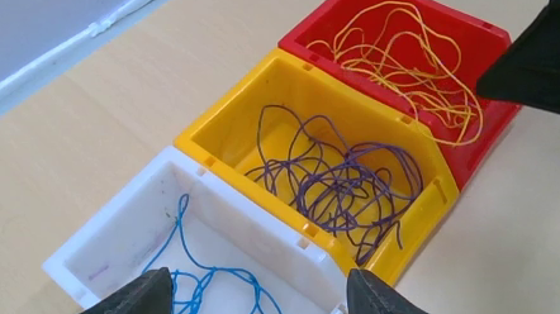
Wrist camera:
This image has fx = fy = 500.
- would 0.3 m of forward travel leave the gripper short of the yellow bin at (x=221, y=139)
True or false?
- false
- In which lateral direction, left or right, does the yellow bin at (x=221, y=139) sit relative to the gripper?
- From the hand's current position, the yellow bin at (x=221, y=139) is to the left.
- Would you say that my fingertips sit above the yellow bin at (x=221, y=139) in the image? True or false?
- False.
